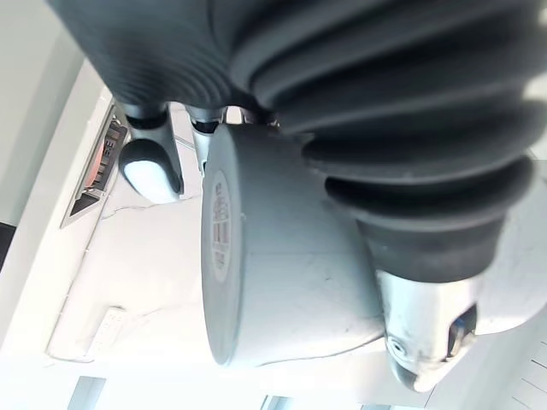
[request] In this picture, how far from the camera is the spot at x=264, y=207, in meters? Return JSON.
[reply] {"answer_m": 0.073}
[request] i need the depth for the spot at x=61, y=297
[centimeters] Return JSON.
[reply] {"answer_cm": 85.3}
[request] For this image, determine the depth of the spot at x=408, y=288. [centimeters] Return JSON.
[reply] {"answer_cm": 6.9}
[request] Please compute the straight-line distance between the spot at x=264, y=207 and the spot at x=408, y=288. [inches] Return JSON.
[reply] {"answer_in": 1.7}
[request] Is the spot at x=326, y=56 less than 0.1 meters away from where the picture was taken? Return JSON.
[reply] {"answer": true}
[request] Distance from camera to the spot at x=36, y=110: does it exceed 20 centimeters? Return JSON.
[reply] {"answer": true}
